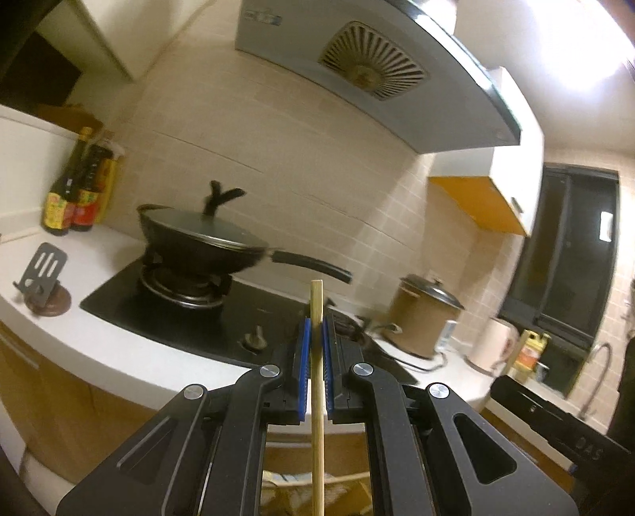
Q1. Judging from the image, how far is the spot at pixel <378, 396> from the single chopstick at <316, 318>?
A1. ~6.0 cm

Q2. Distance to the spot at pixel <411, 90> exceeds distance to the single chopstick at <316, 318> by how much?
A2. ~46.6 cm

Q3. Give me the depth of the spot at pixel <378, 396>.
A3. ~6.8 cm

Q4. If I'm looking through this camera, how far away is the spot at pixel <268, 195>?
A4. ~77.8 cm

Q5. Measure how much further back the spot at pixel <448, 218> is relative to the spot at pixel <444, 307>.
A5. ~37.3 cm

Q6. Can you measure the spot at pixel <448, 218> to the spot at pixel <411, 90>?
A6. ~68.4 cm

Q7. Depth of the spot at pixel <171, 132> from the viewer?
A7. ~60.8 cm

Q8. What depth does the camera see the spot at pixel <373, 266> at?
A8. ~98.3 cm

